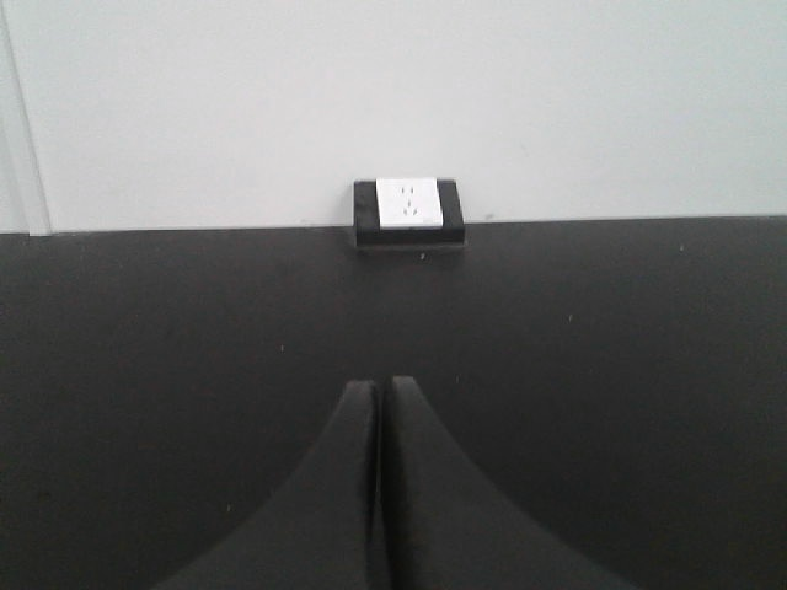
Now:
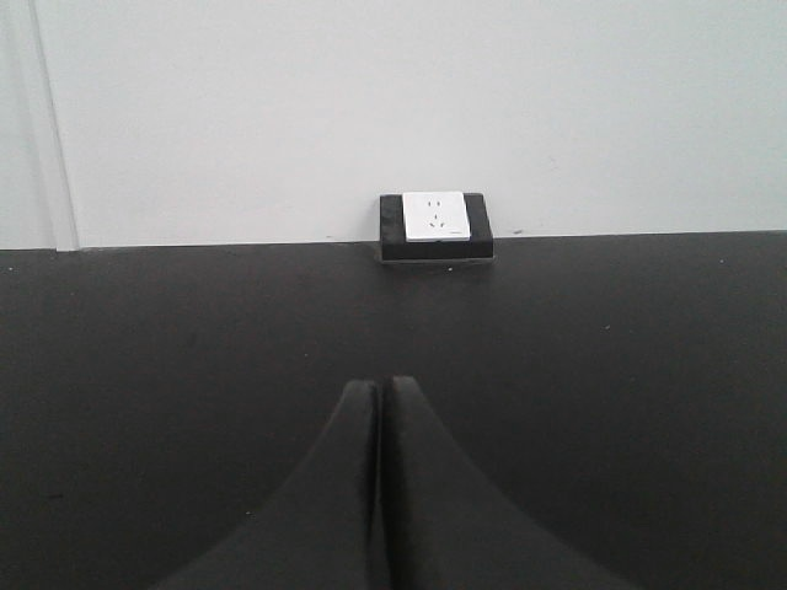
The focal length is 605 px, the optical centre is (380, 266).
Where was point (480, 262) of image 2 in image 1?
[452, 249]
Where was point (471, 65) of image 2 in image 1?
[445, 53]
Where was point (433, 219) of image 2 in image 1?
[406, 206]
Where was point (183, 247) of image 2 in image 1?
[158, 232]
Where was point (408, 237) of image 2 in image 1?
[382, 224]
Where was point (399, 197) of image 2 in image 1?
[372, 183]
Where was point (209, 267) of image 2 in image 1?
[185, 253]
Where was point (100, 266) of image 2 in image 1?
[74, 252]
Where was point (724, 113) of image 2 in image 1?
[688, 103]
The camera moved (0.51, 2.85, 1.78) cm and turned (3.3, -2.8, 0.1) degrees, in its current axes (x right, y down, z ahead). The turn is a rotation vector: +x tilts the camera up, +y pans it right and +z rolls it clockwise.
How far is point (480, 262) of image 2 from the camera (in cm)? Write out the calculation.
In image 1: (452, 249)
Lens distortion: small
With the camera's turn undone = (452, 249) rotated by (-3.3, 2.8, -0.1) degrees = (482, 284)
Shift in y = 284 - 262 = 22 px
Pixels from centre = 284 - 266 = 18 px
Depth = (focal length * move down - pixels from centre * move ahead) / shift = (605 * 2.85 - 18 * 1.78) / 22 = (1724.25 - 32.04) / 22 = 1692.21 / 22 = 76.9 cm
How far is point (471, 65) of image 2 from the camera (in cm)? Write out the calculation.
In image 1: (445, 53)
Lens distortion: small
With the camera's turn undone = (445, 53) rotated by (-3.3, 2.8, -0.1) degrees = (473, 90)
Shift in y = 90 - 65 = 25 px
Pixels from centre = 90 - 266 = -176 px
Depth = (focal length * move down - pixels from centre * move ahead) / shift = (605 * 2.85 - (-176) * 1.78) / 25 = (1724.25 - (-313.28)) / 25 = 2037.53 / 25 = 81.5 cm
